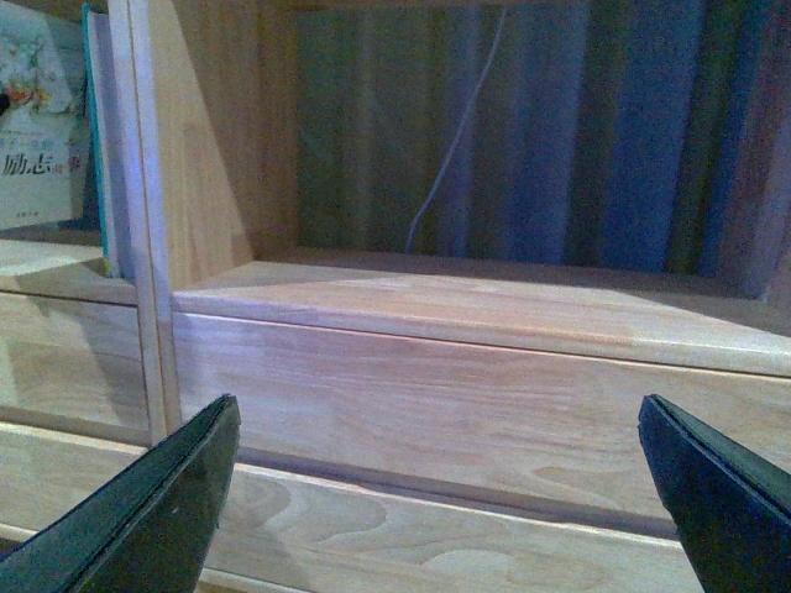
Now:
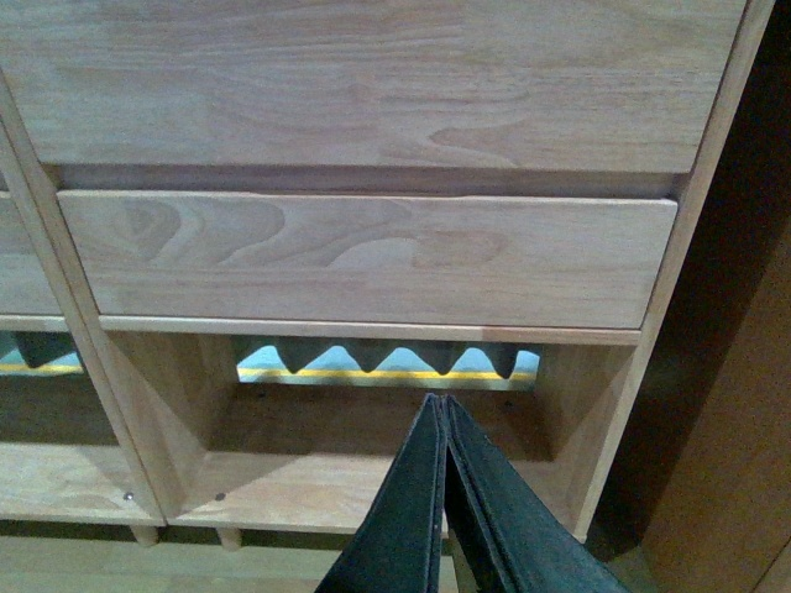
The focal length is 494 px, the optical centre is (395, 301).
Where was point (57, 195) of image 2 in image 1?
hidden
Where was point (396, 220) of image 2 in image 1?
[493, 535]
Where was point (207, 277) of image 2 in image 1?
[302, 552]
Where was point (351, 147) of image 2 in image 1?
[458, 468]
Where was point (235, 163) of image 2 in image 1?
[349, 464]
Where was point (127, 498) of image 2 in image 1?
out of view
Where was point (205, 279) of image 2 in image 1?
[300, 554]
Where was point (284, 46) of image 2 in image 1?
[409, 383]
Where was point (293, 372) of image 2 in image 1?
out of view
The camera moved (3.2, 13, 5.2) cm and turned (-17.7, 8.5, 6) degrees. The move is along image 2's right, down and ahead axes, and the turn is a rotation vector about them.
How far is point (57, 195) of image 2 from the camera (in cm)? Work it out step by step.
Same point in image 1: hidden, so can't triangulate
Depth ≈ 43.9 cm
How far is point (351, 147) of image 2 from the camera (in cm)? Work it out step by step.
Same point in image 1: (458, 468)
Lens distortion: small
Without the rotation = (458, 468) rotated by (17.7, -8.5, -6) degrees = (391, 305)
Shift in y = 305 - 147 = 158 px
Pixels from centre = 305 - 301 = 4 px
Depth = (focal length * move down - pixels from centre * move ahead) / shift = (494 * 13 - 4 * 5.2) / 158 = (6422 - 20.8) / 158 = 6401.2 / 158 = 40.5 cm
